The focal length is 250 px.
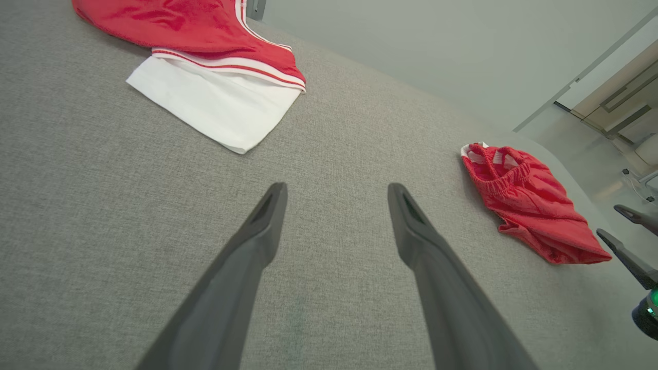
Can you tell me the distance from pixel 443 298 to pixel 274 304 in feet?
0.436

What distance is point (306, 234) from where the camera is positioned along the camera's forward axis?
0.630 feet

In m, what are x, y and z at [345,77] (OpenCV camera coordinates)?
(0.023, -0.141, 0.353)

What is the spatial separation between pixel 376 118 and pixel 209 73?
188 millimetres

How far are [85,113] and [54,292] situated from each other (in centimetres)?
12.5

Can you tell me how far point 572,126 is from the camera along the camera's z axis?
2.470 meters

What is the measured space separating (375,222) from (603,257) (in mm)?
265

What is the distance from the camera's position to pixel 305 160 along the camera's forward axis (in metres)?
0.226

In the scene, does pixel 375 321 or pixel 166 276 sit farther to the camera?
pixel 375 321

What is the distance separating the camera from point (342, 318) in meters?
0.178

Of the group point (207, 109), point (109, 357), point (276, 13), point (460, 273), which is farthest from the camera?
point (276, 13)

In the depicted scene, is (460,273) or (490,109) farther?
(490,109)

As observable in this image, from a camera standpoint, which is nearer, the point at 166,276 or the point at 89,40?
the point at 166,276

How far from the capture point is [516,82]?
742mm

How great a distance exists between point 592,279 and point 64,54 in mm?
640

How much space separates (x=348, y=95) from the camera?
321 mm

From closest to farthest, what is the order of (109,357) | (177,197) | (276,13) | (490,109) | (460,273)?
(460,273), (109,357), (177,197), (276,13), (490,109)

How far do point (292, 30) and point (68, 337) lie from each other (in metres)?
0.724

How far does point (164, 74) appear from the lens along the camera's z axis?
0.212m

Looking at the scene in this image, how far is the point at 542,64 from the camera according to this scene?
2.274 feet

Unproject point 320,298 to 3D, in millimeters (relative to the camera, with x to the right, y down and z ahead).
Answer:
(-6, 86, 177)

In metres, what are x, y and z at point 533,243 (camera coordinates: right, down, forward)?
(0.232, 0.074, 0.278)

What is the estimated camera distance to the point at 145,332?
135mm
